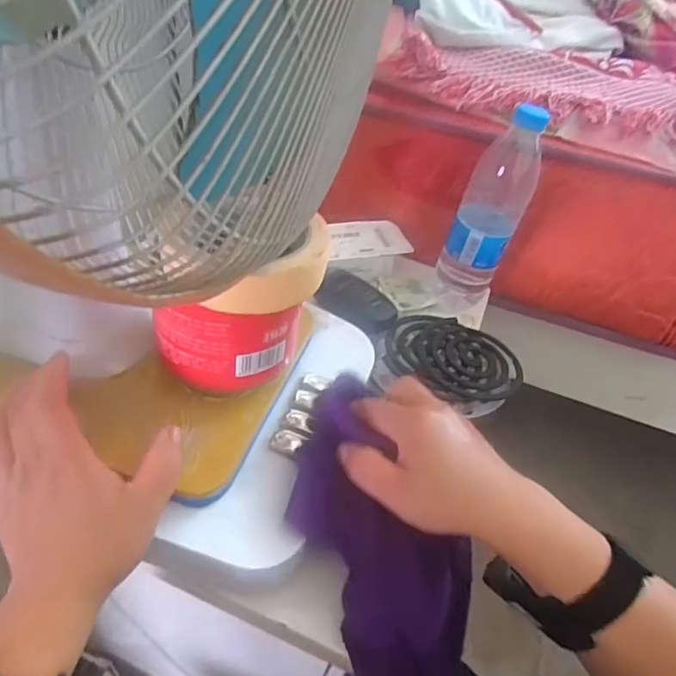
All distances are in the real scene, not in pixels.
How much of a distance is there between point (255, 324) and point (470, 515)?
179mm

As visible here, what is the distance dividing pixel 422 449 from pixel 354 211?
0.41 meters

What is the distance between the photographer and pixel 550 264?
2.078 feet

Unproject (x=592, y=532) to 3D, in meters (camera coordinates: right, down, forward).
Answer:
(0.155, 0.119, 0.323)

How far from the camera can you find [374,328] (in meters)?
0.54

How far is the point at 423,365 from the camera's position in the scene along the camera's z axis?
505 millimetres

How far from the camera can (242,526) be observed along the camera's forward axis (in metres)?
0.34

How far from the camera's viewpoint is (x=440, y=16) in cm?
63.5

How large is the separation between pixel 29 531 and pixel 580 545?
12.41 inches

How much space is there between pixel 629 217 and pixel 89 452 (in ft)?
1.89

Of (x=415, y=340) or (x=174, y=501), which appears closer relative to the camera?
(x=174, y=501)

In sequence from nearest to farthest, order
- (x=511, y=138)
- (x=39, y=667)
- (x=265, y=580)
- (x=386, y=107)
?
1. (x=39, y=667)
2. (x=265, y=580)
3. (x=511, y=138)
4. (x=386, y=107)

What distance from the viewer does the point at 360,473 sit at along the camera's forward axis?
1.139ft

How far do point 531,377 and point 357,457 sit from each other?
546 mm

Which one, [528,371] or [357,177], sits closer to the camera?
[357,177]

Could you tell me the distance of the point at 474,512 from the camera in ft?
1.08

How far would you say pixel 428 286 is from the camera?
25.41 inches

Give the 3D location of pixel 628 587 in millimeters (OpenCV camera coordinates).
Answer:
(167, 144, 305)

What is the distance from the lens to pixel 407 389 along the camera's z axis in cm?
38.7

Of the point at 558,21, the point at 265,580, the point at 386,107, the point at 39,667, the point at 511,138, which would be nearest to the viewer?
the point at 39,667

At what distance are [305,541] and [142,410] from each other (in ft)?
0.46

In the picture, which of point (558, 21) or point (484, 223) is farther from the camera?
point (558, 21)

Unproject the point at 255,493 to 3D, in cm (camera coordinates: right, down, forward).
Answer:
(-5.5, 10.4, 35.4)
